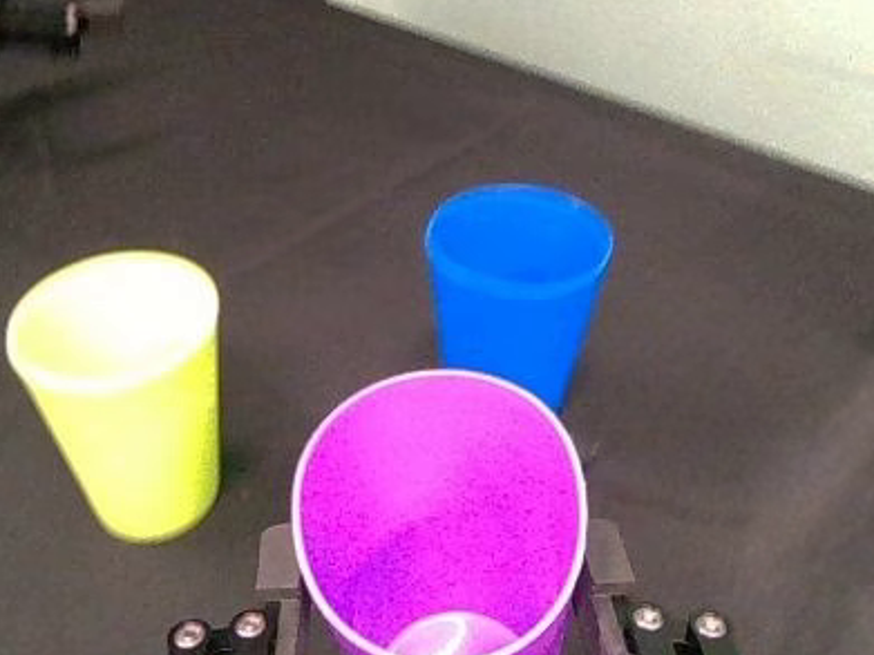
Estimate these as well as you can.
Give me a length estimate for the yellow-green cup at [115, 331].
approximately 96 millimeters

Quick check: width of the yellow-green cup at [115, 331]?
approximately 54 millimeters

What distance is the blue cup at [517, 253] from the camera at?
approximately 343 millimeters

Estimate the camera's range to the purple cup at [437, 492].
approximately 192 millimeters

